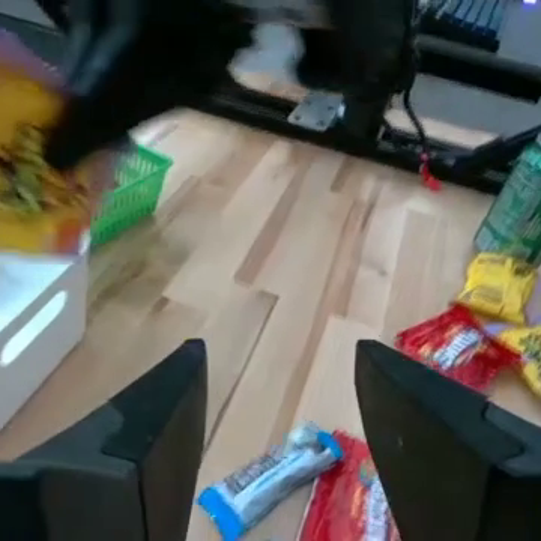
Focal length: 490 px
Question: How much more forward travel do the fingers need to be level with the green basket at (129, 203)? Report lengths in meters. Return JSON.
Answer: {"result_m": 0.322}

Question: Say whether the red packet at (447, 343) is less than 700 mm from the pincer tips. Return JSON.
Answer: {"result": true}

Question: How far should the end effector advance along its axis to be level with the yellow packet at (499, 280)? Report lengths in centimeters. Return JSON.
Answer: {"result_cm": 30.6}

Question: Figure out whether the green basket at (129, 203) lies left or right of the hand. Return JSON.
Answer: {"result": "left"}

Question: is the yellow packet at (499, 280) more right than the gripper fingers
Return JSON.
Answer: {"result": true}

